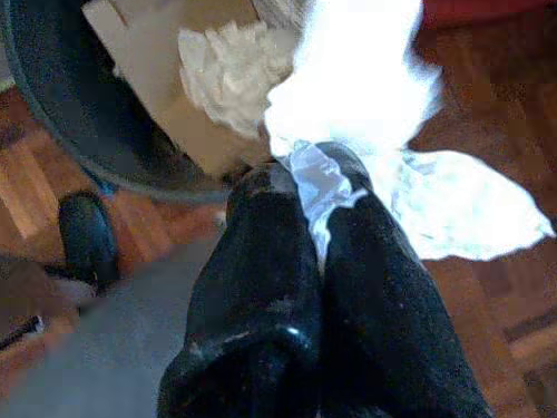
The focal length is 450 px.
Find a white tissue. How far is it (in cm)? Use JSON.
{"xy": [233, 64], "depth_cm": 46.9}
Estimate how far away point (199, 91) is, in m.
0.467
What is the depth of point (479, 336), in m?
0.673
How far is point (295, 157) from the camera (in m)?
0.078
